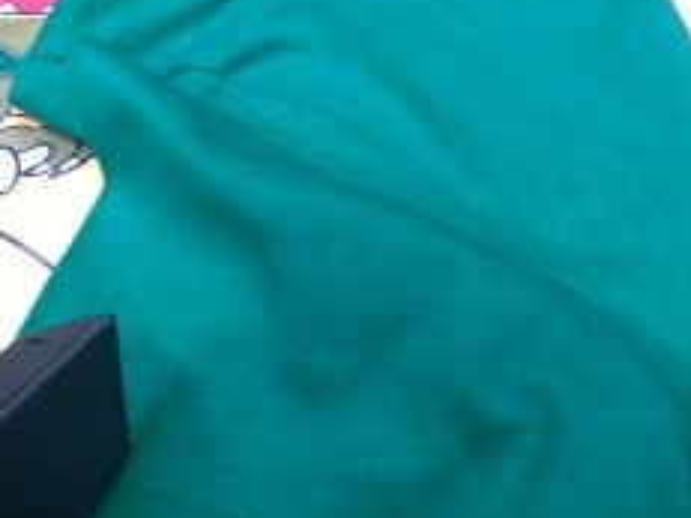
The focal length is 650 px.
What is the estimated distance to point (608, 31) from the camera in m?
0.121

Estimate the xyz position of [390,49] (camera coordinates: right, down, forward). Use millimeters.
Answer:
(8, -37, 118)

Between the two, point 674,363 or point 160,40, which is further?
point 160,40

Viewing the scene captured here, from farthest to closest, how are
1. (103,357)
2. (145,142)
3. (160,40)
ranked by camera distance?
1. (160,40)
2. (145,142)
3. (103,357)

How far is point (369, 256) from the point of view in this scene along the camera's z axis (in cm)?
9.1

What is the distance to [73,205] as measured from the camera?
4.18 inches

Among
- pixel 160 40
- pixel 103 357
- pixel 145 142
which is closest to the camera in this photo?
pixel 103 357

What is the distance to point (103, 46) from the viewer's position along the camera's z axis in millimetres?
121

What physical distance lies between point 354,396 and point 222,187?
3.7cm

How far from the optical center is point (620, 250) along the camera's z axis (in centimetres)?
9.4

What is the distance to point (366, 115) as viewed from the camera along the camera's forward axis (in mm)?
108

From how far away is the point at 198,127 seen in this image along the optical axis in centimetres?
10.4

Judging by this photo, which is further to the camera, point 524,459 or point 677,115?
point 677,115

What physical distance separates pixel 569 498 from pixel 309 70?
81mm

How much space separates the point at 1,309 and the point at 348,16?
8.1 cm

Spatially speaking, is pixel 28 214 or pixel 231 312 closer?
pixel 231 312

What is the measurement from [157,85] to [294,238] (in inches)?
1.60

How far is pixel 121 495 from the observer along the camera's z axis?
78mm

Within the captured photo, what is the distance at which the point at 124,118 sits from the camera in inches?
4.21

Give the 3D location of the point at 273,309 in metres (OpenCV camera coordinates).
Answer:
(-0.010, 0.007, 0.089)

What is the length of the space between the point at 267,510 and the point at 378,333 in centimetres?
2.6

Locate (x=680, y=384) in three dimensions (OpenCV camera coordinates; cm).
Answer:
(4.4, 1.6, 8.2)

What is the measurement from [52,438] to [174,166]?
0.048 metres
